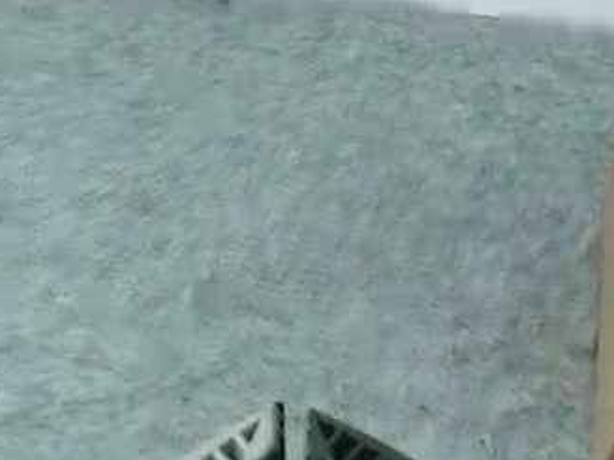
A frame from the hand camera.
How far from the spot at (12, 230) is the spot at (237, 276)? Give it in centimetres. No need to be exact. 9 cm
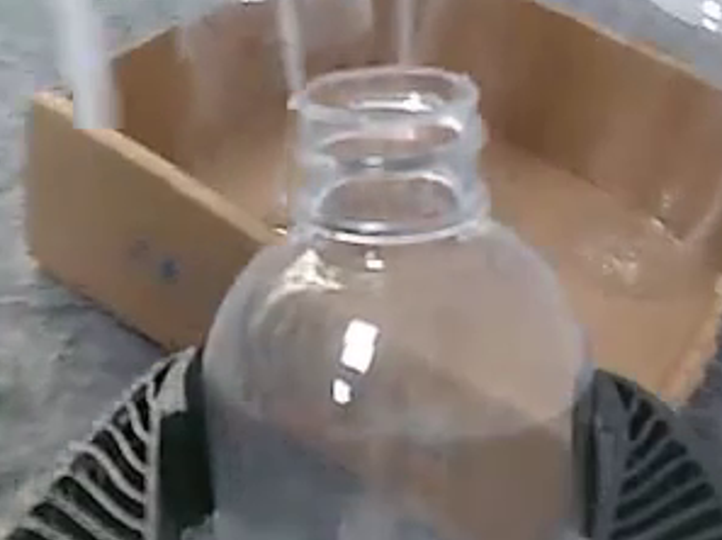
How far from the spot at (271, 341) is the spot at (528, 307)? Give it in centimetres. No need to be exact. 3 cm
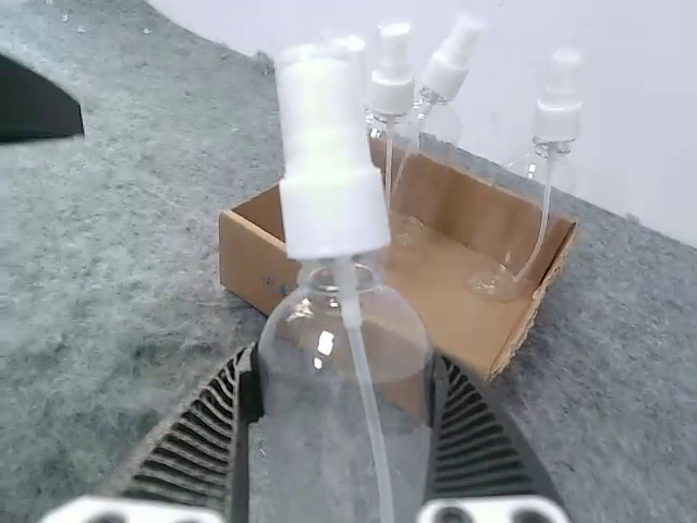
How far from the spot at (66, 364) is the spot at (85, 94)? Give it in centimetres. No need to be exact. 30 cm
